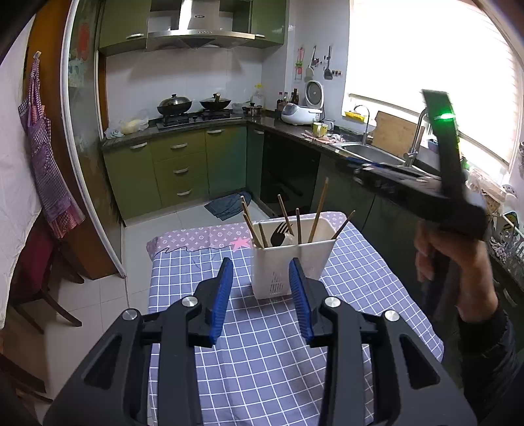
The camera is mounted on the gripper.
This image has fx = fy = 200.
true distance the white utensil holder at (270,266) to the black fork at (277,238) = 6.3 cm
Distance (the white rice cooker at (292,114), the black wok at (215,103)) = 70.4 cm
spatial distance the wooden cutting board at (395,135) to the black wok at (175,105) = 173.3 cm
